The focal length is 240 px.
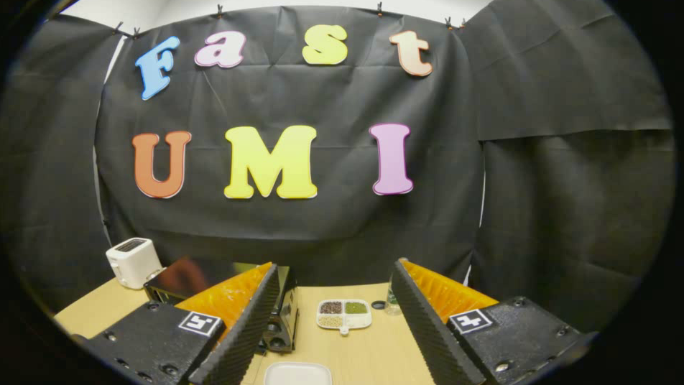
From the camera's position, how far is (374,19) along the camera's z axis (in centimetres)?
81.2

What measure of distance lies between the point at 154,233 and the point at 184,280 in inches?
19.89

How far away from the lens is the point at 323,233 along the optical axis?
2.755 ft

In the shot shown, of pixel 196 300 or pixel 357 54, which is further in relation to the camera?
pixel 357 54

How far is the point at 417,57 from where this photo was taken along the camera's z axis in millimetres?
841

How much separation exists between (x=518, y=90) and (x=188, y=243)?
147.7 centimetres

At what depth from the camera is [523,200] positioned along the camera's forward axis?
2.149 ft

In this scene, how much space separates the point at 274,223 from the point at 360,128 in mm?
519

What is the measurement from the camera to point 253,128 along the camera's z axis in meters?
0.793

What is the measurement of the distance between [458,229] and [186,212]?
113.6cm

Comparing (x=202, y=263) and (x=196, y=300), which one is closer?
(x=196, y=300)

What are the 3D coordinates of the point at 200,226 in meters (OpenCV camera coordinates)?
(-0.548, 0.165, 0.770)

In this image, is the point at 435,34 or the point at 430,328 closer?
the point at 430,328

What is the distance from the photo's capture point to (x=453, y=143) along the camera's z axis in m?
0.889

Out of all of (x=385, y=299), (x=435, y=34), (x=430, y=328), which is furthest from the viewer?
(x=435, y=34)

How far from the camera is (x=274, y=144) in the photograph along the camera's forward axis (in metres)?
0.812

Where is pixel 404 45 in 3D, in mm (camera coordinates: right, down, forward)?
(303, -762, 831)

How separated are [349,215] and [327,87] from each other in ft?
1.864

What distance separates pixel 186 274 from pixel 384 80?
1039 millimetres

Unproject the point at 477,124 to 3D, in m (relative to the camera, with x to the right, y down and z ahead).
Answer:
(0.628, -0.335, 0.877)

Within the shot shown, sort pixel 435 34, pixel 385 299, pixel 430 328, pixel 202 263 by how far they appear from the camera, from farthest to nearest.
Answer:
pixel 435 34 → pixel 385 299 → pixel 202 263 → pixel 430 328

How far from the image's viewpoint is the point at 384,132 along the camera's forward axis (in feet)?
2.796

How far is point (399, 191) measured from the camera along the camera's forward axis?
866 mm
